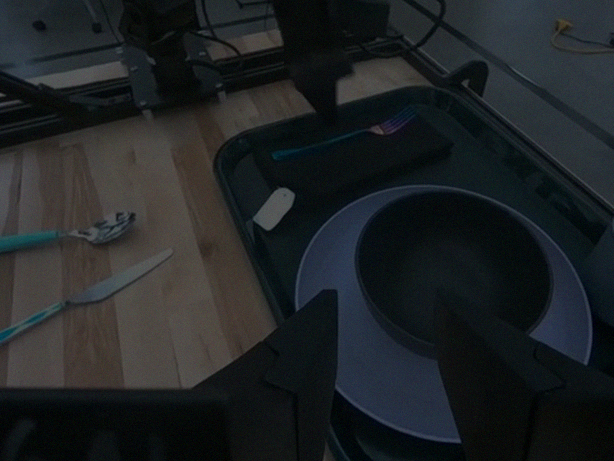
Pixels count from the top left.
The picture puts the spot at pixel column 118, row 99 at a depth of 61.7 centimeters.
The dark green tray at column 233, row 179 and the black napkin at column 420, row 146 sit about 23.9 centimeters from each other.
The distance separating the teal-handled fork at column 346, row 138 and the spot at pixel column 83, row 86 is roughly 43.0 centimeters.
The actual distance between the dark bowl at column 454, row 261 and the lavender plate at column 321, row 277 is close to 12.3 centimeters.
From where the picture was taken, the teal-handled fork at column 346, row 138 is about 54.7 centimeters away.
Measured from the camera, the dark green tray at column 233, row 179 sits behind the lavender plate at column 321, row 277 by 12.8 centimeters.
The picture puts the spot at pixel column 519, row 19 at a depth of 300.2 centimeters.
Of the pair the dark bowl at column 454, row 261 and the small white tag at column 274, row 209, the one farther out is the small white tag.
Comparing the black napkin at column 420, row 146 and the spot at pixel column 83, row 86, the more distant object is the spot at pixel column 83, row 86.
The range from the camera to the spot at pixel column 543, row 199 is 46.3 centimeters.
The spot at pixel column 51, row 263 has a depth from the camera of 45.3 centimeters.
